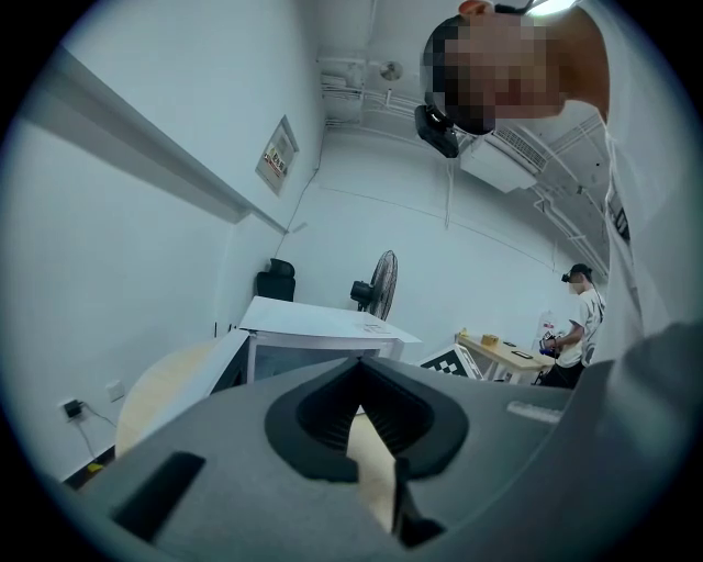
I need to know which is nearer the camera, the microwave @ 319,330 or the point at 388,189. the microwave @ 319,330
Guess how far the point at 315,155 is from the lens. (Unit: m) 1.711 meters
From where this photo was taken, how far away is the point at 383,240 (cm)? 184.4 centimeters
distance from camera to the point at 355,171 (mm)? 1820 millimeters
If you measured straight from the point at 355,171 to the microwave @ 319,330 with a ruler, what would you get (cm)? 205.5 centimeters
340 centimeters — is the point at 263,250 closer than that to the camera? yes
